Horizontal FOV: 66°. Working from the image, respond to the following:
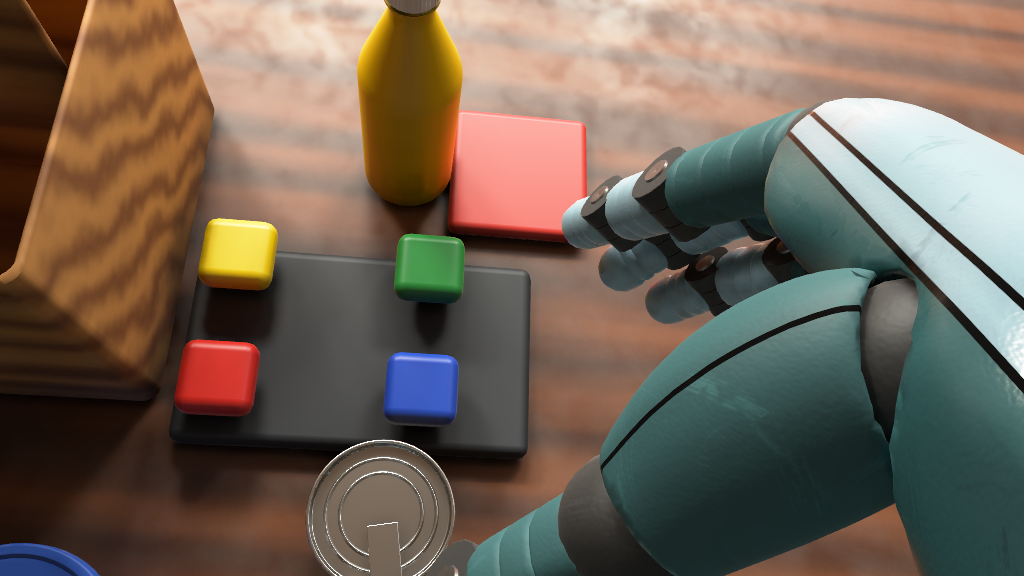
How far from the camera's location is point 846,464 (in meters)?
0.075

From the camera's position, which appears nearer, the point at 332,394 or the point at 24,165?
the point at 332,394

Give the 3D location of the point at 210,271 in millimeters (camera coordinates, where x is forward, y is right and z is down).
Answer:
(481, -184, -10)

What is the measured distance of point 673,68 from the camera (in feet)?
2.094

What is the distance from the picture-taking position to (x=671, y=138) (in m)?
0.613

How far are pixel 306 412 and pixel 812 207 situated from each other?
43.1 centimetres

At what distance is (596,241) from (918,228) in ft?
0.327

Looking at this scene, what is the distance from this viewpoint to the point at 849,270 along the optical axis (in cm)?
8.1

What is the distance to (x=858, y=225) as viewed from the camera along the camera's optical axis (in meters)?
0.088

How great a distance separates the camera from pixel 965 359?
0.064 m

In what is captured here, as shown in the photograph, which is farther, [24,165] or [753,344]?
[24,165]

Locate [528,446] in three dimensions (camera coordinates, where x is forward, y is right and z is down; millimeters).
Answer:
(512, 11, 103)

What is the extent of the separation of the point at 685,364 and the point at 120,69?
0.390m

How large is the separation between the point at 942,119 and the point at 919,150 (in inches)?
0.59

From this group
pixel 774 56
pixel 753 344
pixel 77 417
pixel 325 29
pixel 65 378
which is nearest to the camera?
pixel 753 344

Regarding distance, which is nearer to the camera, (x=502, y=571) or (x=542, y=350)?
(x=502, y=571)

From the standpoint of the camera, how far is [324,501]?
36.3cm

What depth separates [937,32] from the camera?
0.691 m

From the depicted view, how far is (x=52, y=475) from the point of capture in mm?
468

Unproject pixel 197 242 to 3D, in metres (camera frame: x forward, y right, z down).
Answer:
(0.532, -0.212, -0.031)

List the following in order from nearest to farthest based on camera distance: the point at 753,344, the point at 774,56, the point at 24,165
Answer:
the point at 753,344, the point at 24,165, the point at 774,56

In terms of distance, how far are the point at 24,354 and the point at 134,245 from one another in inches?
2.99

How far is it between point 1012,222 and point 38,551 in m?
0.445
